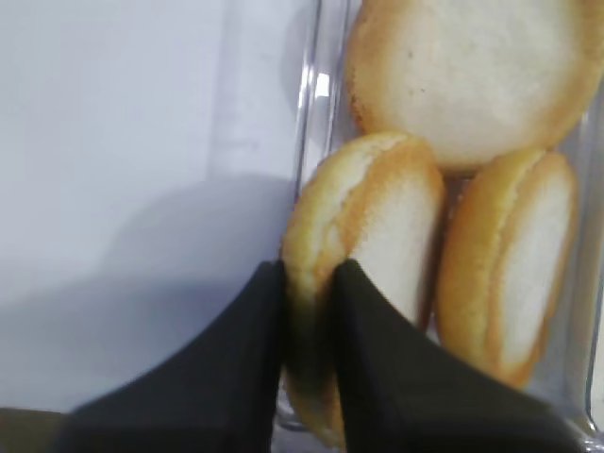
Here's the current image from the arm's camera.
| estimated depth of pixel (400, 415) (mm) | 55 |
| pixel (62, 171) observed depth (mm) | 205 |
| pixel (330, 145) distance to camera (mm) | 215 |
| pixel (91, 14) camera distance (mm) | 204 |
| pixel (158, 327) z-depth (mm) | 211 |
